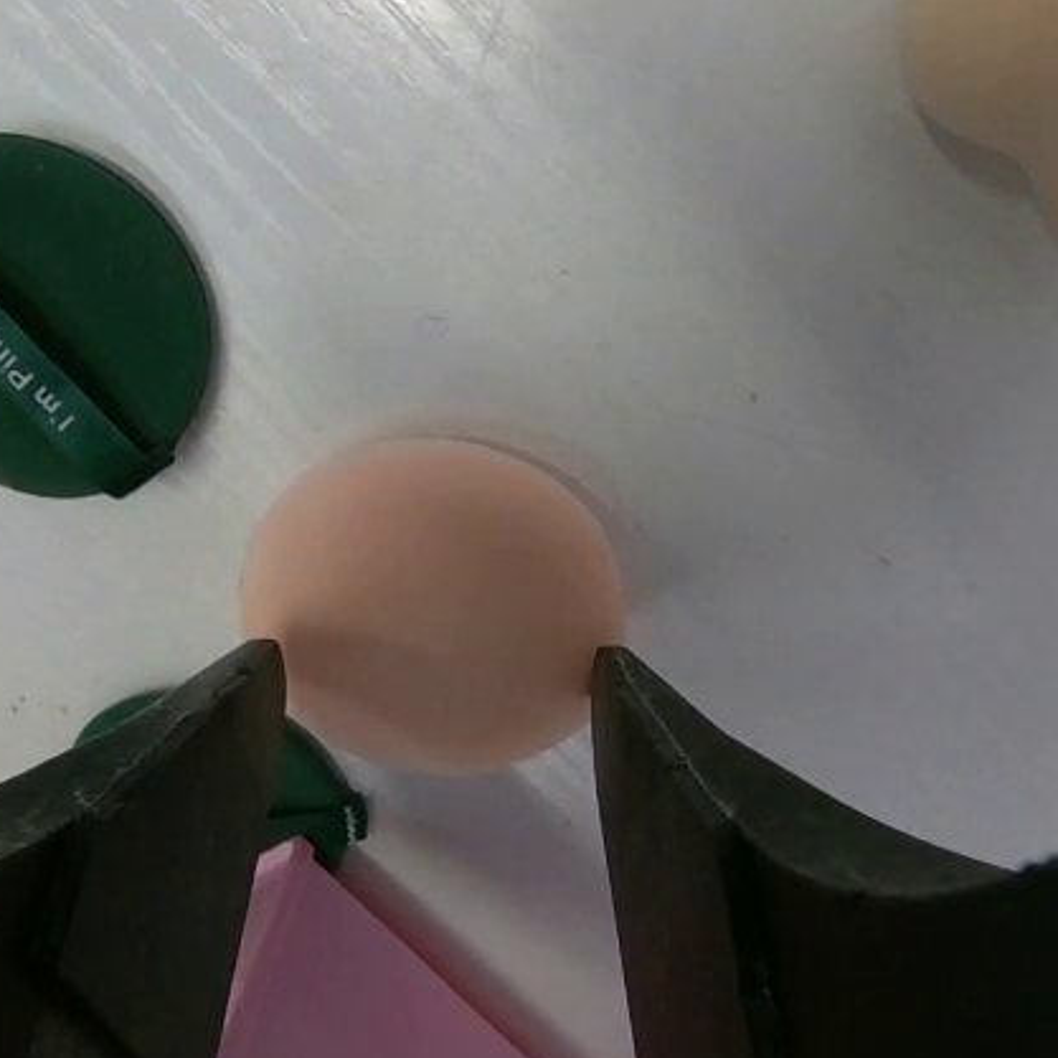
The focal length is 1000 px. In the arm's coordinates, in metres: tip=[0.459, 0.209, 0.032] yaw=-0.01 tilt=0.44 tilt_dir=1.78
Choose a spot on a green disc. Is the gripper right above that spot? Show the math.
Green disc: at (34, 305)
Going straight down, the gripper lands at: (433, 663)
Error right in the picture ≈ -0.055 m
Error up in the picture ≈ 0.052 m
Picture right, in the arm's axes = (cos(yaw), sin(yaw)) = (cos(-0.01), sin(-0.01)) = (1.000, -0.010)
Picture up, in the arm's axes = (-sin(yaw), cos(yaw)) = (0.010, 1.000)
Move = error right × picture right + error up × picture up = -0.055 × (1.000, -0.010) + 0.052 × (0.010, 1.000) = (-0.054, 0.053) m
Goal = tip + move = (0.459, 0.209) + (-0.054, 0.053) = (0.405, 0.262) m
Distance to move = √((-0.054)² + 0.053²) = 0.076 m
Lined up (within 0.02 m)? 0.076 ≥ 0.02, so no
